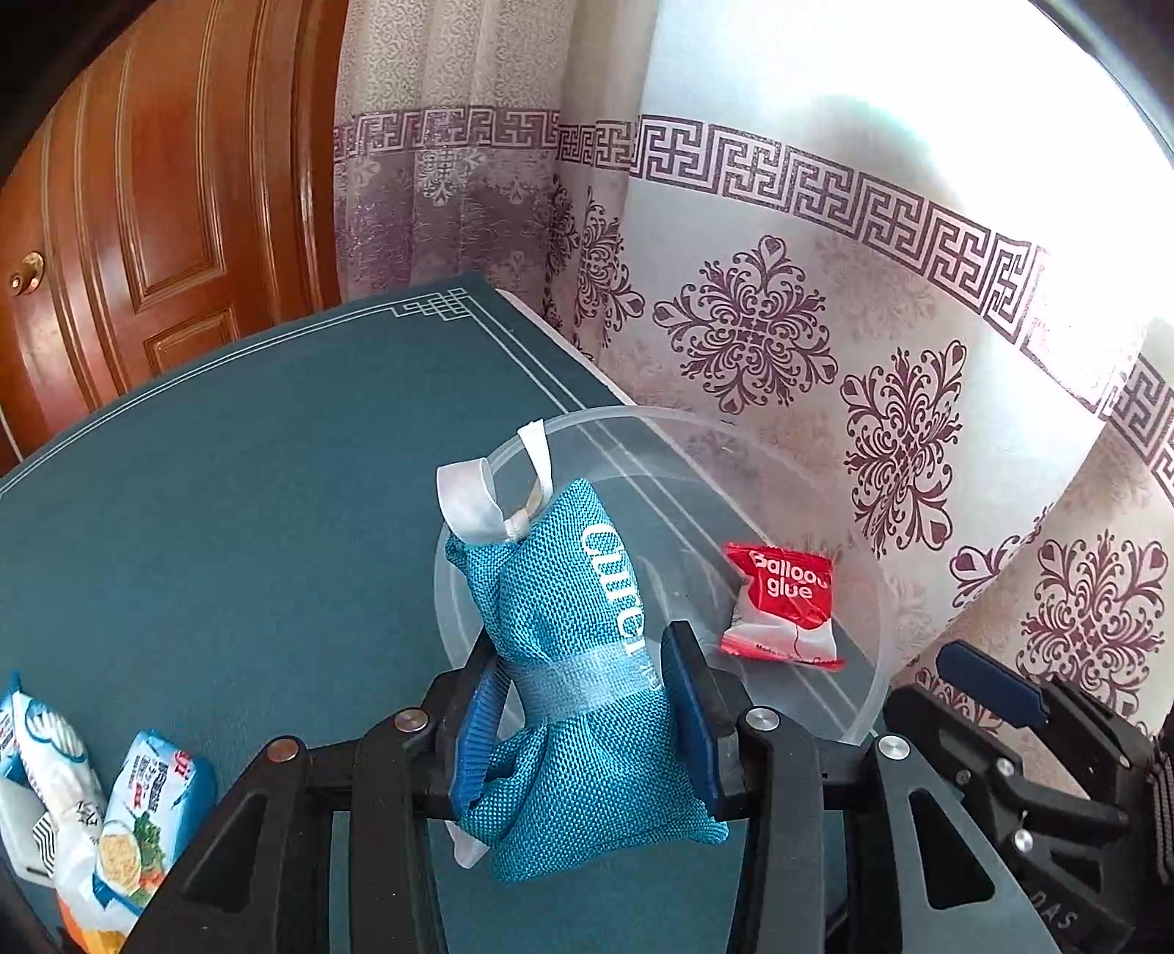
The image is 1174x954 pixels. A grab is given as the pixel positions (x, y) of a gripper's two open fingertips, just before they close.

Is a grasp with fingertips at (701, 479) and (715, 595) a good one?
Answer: No

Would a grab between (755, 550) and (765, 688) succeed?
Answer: Yes

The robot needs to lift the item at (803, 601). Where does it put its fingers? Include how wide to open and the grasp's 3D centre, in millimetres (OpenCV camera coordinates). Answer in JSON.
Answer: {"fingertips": [[714, 539], [723, 682]], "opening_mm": 83, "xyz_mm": [65, 44, 218]}

